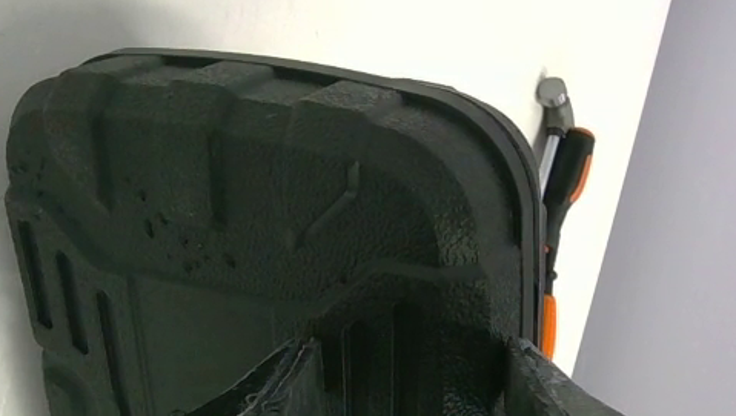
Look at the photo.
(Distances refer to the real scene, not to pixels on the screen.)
**Give an estimate of the distance between pixel <401, 393> and pixel <586, 289>. Answer in a sentence.**
From pixel <401, 393> to pixel <586, 289> it is 0.654 m.

**Camera-to-pixel <401, 393> range? Answer in a sentence.**
The depth of pixel <401, 393> is 0.158 m.

**What's the depth to pixel <358, 118>? Answer in a sentence.**
The estimated depth of pixel <358, 118> from the camera is 0.159 m.

**Check whether pixel <578, 19> lies at a greater depth than pixel <174, 300>. Answer yes or no.**
Yes.

**What's the 3D distance pixel <174, 300> to pixel <212, 310>? Answer in a sentence.**
distance from pixel <174, 300> to pixel <212, 310> is roughly 0.013 m

